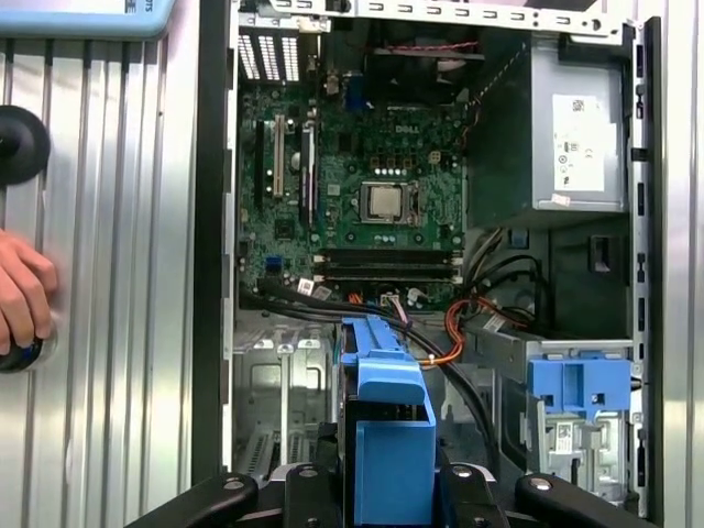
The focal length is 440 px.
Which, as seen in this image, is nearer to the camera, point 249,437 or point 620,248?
point 620,248

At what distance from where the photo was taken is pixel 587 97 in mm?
351

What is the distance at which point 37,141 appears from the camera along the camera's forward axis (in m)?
0.455

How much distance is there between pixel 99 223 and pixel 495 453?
453 millimetres

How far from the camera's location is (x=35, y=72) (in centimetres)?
46.2

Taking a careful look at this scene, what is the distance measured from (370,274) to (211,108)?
0.735 feet

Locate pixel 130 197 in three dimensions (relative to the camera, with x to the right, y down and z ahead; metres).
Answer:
(-0.242, -0.079, 0.470)

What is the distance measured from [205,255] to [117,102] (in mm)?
285

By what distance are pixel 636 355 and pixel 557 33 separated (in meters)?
0.262

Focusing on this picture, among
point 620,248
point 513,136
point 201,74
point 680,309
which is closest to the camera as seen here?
point 201,74

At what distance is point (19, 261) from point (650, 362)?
57.6 cm

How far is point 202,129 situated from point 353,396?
25.4 centimetres

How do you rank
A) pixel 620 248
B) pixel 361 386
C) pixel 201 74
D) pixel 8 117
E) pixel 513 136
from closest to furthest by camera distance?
pixel 361 386
pixel 201 74
pixel 620 248
pixel 513 136
pixel 8 117

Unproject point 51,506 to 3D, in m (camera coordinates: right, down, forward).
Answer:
(-0.318, 0.250, 0.454)

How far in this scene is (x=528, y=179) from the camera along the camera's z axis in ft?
1.157

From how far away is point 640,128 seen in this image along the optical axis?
34.4 cm

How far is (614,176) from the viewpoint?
35.1 centimetres

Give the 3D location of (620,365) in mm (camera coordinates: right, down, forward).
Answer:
(210, 75, 336)

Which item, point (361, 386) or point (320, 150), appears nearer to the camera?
point (361, 386)

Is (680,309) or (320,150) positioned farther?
(680,309)

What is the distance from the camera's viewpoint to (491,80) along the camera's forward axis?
0.425 meters

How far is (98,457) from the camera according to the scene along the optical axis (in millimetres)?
460

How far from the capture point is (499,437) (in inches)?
15.01
